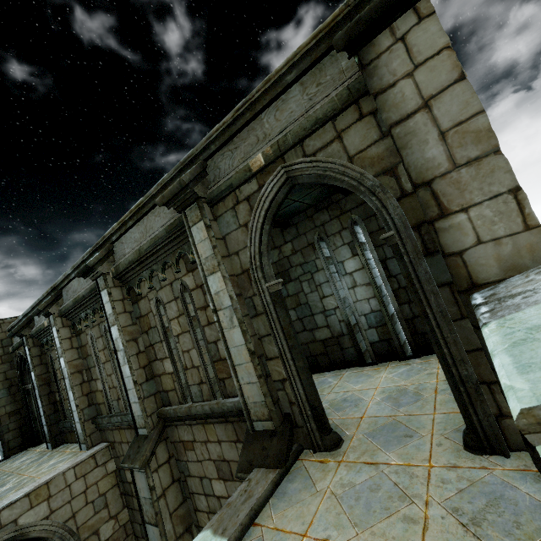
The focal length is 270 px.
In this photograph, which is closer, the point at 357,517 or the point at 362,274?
the point at 357,517

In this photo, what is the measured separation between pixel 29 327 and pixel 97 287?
636 centimetres

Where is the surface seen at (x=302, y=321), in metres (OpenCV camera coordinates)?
(0.90, 1.44, 7.64)

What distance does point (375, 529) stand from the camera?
243 centimetres

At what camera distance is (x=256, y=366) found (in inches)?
165

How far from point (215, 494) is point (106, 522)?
439cm

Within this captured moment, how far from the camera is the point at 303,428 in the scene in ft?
13.3

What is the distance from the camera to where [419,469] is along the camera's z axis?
2926 millimetres

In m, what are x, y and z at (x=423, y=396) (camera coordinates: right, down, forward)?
(2.47, 2.03, 4.38)

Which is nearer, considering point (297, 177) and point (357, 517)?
point (357, 517)

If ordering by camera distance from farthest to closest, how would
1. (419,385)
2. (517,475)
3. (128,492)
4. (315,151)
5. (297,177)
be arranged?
(128,492)
(419,385)
(297,177)
(315,151)
(517,475)

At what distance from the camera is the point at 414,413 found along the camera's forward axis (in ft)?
13.1

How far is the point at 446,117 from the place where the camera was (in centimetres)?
248

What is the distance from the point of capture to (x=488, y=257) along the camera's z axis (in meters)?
2.41

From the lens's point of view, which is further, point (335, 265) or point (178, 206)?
point (335, 265)

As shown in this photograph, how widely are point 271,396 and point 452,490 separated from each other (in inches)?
91.9

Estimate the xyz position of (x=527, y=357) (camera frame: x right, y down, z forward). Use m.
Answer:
(0.98, 0.33, 1.03)

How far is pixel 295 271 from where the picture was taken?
25.0ft

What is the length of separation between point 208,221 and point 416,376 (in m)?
4.81

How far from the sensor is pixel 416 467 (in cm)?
298

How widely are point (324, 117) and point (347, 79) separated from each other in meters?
0.52

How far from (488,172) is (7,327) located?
688 inches

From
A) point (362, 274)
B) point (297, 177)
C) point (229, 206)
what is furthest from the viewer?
point (362, 274)
